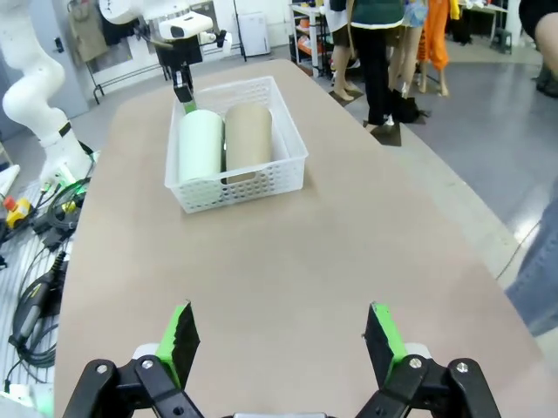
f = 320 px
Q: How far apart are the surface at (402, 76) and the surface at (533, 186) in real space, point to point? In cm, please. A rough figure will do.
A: 126 cm.
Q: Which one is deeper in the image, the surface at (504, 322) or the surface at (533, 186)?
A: The surface at (533, 186).
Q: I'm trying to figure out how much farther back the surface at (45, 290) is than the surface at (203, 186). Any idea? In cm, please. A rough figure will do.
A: 8 cm.
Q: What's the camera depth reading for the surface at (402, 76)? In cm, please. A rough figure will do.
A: 212 cm.
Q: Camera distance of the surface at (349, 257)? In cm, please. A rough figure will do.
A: 40 cm.
